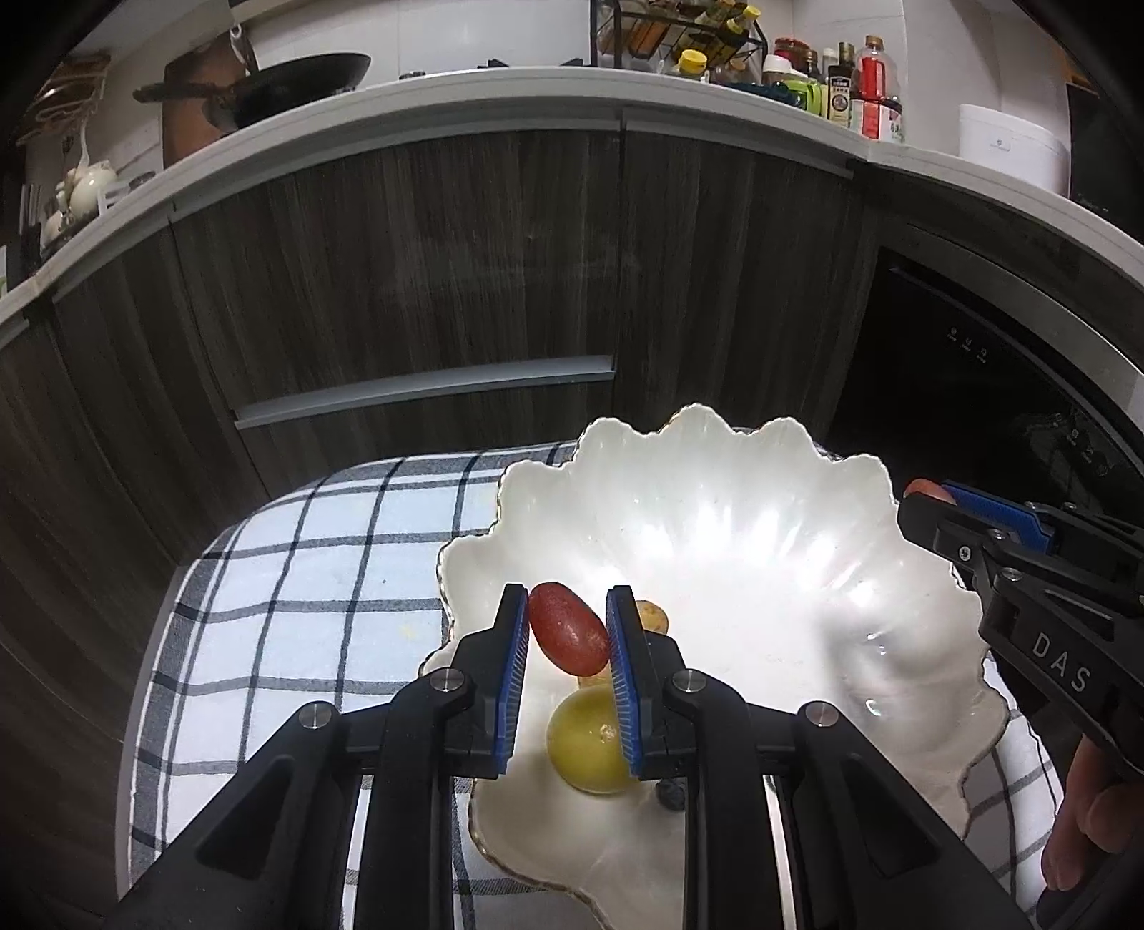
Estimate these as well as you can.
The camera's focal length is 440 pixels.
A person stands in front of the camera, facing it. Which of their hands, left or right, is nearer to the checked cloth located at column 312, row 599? right
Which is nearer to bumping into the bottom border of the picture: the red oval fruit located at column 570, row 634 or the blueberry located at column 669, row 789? the blueberry
